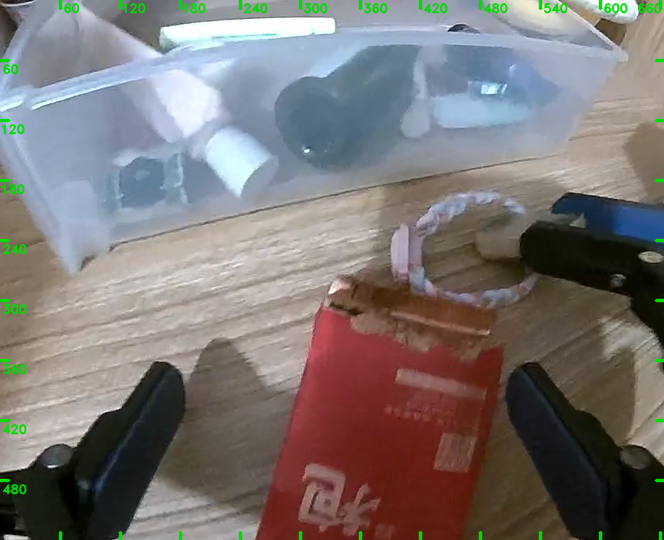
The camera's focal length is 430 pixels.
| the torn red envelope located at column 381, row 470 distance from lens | 4.1 inches. |
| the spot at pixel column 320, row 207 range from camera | 6.9 inches. |
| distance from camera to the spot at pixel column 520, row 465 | 4.8 inches. |
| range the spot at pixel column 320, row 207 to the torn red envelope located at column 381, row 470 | 4.2 inches. |
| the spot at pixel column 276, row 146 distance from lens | 5.6 inches. |
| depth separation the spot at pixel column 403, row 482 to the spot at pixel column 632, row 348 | 1.9 inches. |
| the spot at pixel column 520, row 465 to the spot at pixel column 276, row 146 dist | 5.4 inches. |
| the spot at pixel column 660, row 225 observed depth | 4.8 inches. |
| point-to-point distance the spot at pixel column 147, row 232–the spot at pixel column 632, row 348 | 8.1 inches. |
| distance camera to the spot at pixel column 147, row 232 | 6.0 inches. |
